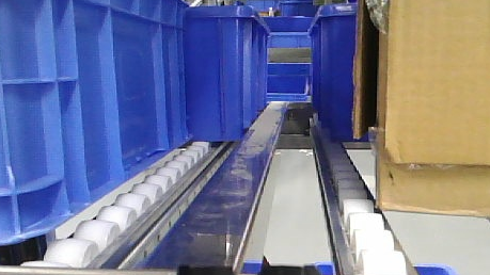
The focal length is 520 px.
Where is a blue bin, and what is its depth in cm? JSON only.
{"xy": [333, 29], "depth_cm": 64.0}
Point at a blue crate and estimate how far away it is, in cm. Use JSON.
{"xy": [46, 87], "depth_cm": 29.3}
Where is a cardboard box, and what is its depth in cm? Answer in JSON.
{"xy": [483, 95], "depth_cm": 32.7}
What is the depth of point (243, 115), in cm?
72.3
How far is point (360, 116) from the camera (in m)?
0.370
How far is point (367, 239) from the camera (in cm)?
31.0
